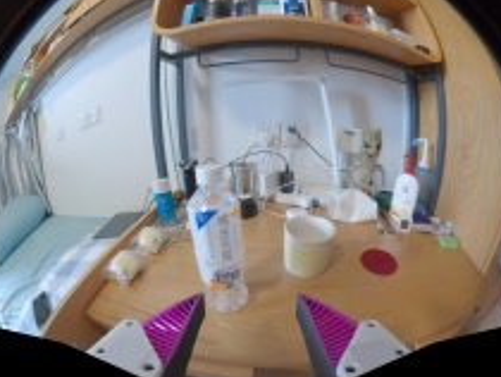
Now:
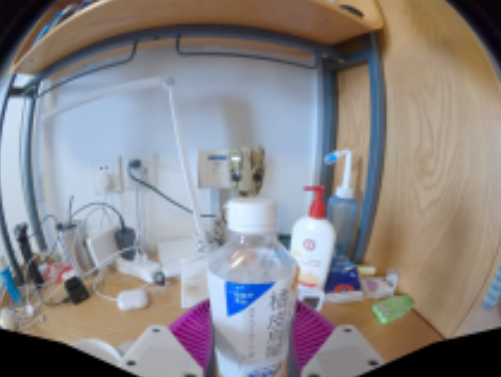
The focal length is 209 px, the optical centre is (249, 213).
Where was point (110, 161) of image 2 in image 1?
[271, 125]
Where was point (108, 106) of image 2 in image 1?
[268, 86]
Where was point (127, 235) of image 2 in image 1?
[289, 175]
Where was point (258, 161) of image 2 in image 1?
[379, 137]
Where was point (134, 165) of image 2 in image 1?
[290, 131]
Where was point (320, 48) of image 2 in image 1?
[406, 68]
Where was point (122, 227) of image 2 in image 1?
[286, 169]
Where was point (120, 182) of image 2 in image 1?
[279, 141]
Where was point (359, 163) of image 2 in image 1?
[432, 148]
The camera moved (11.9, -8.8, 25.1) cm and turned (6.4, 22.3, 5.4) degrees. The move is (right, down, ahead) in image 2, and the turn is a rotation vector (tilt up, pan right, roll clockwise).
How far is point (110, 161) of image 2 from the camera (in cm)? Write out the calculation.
In image 1: (271, 125)
Lens distortion: too large to triangulate
Estimated depth ≈ 39.6 cm
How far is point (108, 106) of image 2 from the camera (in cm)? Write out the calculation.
In image 1: (268, 86)
Lens distortion: too large to triangulate
Estimated depth ≈ 35.2 cm
